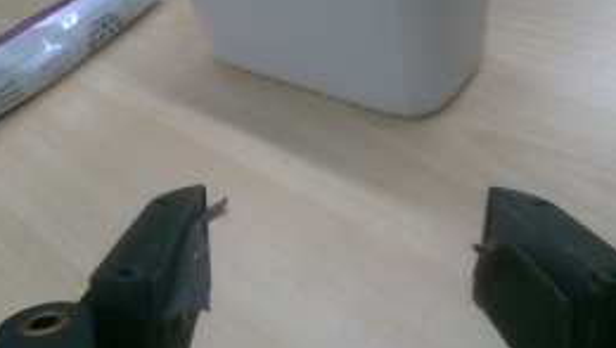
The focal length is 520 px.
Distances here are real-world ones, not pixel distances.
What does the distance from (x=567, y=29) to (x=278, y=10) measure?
0.469 feet

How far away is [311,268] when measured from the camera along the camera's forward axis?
19.1cm

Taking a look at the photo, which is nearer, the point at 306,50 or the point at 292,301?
the point at 292,301

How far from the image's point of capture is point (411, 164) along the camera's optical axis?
0.708 feet

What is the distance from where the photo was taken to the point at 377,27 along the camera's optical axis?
0.655 ft

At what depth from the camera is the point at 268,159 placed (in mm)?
233

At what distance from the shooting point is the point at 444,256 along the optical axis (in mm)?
183

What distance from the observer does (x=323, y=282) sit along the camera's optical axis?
0.186m

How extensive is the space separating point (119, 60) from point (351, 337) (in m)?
0.233

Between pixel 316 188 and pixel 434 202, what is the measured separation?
0.049m

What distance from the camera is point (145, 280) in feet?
0.221

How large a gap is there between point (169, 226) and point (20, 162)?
225 mm

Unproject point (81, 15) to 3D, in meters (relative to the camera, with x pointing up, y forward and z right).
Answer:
(0.097, 0.314, -0.138)

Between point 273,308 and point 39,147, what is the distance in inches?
6.73

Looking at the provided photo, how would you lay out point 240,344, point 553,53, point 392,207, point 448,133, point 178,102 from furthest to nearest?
point 178,102
point 553,53
point 448,133
point 392,207
point 240,344

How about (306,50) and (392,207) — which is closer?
(392,207)

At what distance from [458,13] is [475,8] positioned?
0.013 m

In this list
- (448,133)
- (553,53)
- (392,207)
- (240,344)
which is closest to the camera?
(240,344)

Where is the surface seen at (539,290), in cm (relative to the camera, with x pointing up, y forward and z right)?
(-1.8, 7.8, 3.5)

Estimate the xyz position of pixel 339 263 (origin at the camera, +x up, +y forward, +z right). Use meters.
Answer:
(-0.033, 0.190, 0.012)

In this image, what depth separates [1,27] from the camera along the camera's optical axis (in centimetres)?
38.3

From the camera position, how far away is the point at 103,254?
215 mm

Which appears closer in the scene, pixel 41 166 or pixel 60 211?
pixel 60 211
